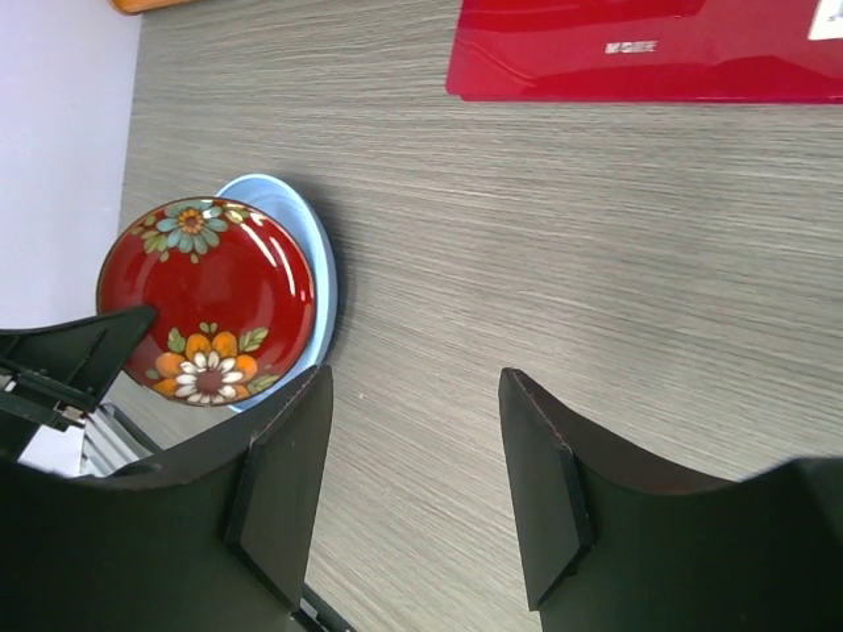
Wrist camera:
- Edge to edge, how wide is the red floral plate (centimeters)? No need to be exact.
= 12
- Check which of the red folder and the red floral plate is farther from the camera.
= red floral plate
